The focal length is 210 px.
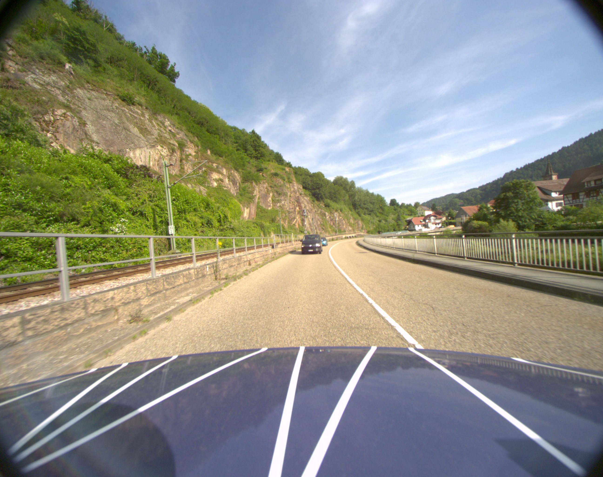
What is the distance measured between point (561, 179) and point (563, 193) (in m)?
17.6

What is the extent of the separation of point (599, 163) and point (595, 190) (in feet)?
26.3

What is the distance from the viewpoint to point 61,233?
34.3ft

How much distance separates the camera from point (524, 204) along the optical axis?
4794 centimetres

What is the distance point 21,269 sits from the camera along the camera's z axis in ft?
26.3

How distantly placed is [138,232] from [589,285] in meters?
22.0

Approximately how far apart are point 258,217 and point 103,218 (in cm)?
4406

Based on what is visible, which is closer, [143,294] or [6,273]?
[143,294]

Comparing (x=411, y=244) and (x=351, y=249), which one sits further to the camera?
(x=351, y=249)

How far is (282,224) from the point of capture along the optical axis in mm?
55547

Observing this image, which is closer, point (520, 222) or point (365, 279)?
point (365, 279)

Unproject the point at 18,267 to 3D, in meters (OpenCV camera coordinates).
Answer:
(-10.74, 1.01, 7.99)

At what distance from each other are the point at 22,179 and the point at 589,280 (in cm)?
2418

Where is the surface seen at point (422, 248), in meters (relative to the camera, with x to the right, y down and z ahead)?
(7.76, 0.48, 13.76)

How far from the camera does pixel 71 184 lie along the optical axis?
1398 centimetres

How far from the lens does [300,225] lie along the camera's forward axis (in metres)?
73.5

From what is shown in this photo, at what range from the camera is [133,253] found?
12315 mm

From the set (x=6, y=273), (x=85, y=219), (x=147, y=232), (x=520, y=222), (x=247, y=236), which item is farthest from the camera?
(x=520, y=222)

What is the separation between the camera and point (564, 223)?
38.9m

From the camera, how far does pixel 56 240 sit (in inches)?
375

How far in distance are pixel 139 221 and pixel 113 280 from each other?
13.1 metres

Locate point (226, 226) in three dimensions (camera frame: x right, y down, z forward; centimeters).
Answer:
(-1077, -199, 2998)

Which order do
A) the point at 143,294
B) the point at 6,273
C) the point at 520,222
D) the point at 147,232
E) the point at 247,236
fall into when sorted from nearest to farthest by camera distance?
the point at 143,294 < the point at 6,273 < the point at 147,232 < the point at 247,236 < the point at 520,222
